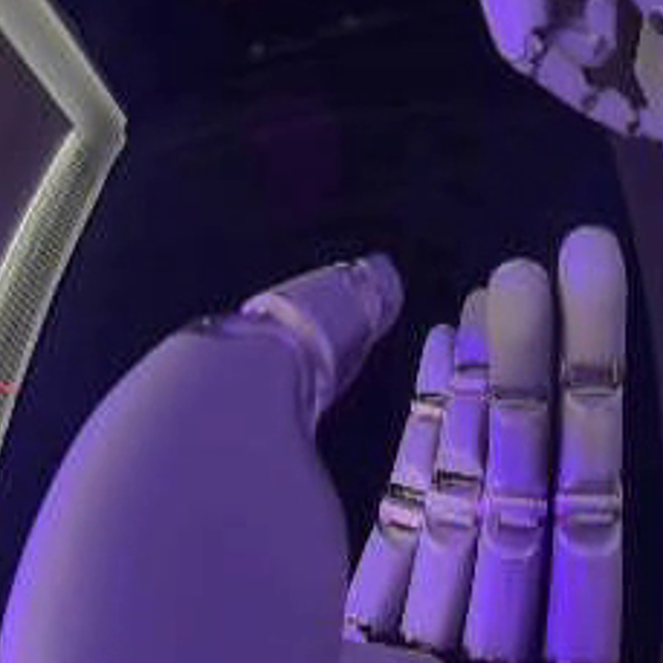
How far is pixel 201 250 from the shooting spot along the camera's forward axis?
104.7 centimetres

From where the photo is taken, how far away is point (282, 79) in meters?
1.32

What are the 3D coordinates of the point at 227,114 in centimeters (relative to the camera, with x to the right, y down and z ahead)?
(-37.3, -64.9, 135.6)

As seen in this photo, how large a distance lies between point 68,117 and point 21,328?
0.87 m

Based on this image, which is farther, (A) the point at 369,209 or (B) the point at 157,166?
(B) the point at 157,166

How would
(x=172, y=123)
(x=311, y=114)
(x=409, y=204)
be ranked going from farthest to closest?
(x=172, y=123) → (x=311, y=114) → (x=409, y=204)

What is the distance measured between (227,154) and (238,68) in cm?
52.1

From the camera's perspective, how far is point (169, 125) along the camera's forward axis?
5.025ft

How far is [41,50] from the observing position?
138.0 cm

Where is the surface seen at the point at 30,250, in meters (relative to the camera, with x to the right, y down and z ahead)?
(-1.146, -0.295, 1.244)

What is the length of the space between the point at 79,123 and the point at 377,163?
4.800 feet

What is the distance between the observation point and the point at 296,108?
3.904 feet

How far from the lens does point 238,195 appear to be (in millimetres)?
1094

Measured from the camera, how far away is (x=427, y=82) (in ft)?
3.38

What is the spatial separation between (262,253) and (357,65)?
647mm

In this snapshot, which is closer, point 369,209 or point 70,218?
point 369,209

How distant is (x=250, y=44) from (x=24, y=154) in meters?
1.01

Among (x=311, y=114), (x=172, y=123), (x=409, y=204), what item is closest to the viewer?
(x=409, y=204)

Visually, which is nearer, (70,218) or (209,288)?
(209,288)

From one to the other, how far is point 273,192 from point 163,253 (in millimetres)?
368

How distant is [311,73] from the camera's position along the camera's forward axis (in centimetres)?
126.5

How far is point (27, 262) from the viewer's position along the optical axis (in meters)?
1.23

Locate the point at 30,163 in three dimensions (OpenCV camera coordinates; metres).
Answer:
(-1.249, -0.622, 1.330)
